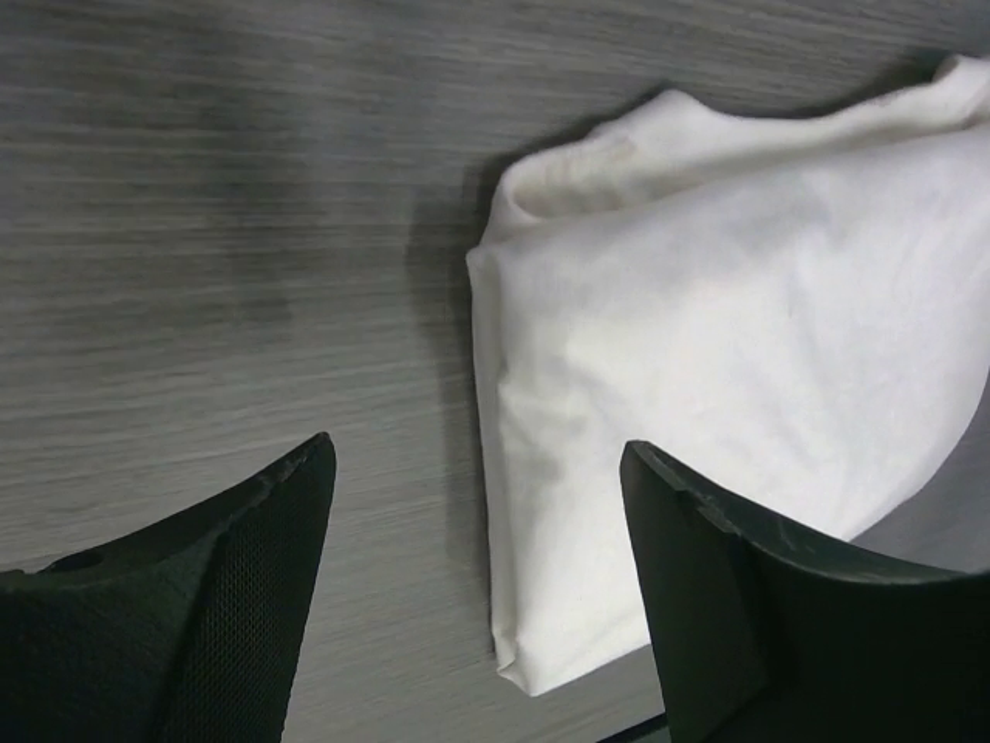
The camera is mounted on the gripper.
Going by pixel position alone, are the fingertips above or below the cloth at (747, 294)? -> Below.
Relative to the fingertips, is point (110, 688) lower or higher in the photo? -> Lower.
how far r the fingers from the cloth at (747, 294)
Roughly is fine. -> 11 cm.
